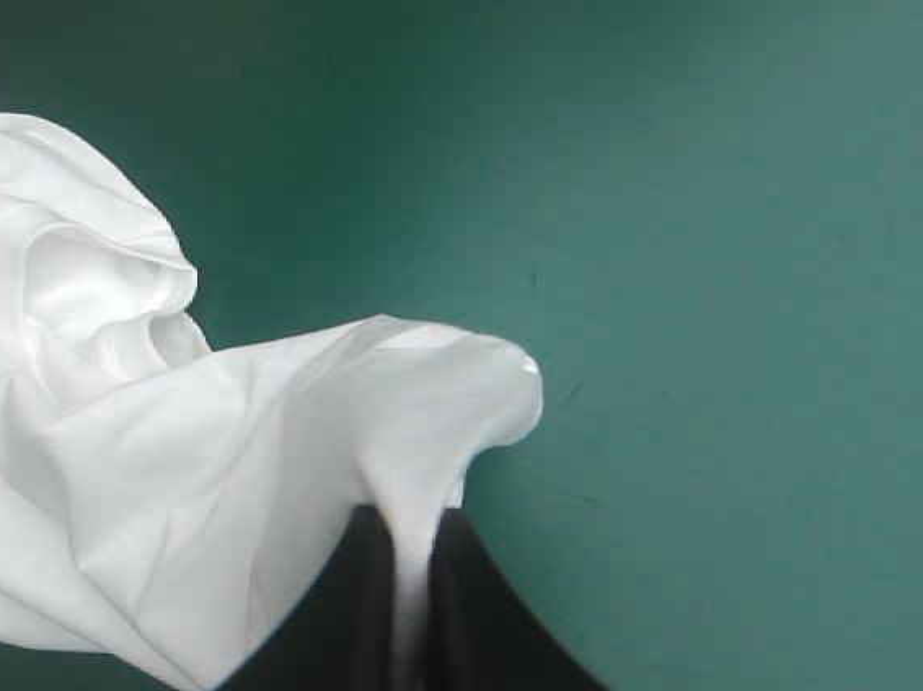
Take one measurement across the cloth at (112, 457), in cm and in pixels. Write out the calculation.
Actual size ≈ 16.3 cm
Edges: (30, 646), (194, 270)
Size in pixels = √((194 − 30)² + (646 − 270)²) = 410 px
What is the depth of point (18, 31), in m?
0.401
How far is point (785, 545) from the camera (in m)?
0.324
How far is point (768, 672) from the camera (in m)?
0.315
